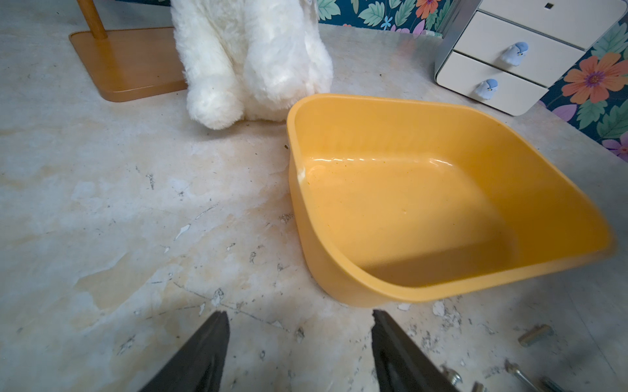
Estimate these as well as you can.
quick check: the plush dog located at [253, 55] left or right of the tool tip Answer: Left
Tool tip moves 20 cm along its heading. Still short of the plush dog located at [253, 55] afterwards? Answer: No
